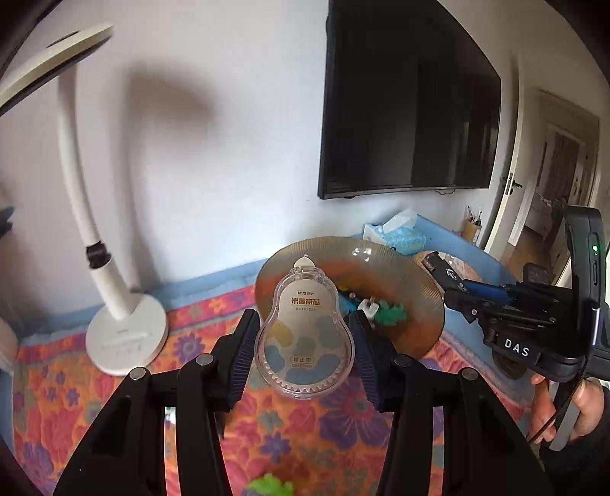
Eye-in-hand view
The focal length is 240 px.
In this picture, how far from the camera is the white desk lamp @ <126, 336>, in millimetres?
Answer: 262 mm.
The gold bowl @ <419, 305> — depth, in millimetres?
Answer: 332 mm.
Looking at this photo, would you say the black TV @ <412, 99> is nearer to the camera than the tissue box @ <397, 233>?
Answer: Yes.
What depth does the camera see the surface at <321, 428> at, in millimetres?
Answer: 209 mm.
Report the depth value at the surface at <137, 283>. (Unit: millimetres)
Answer: 365 mm.
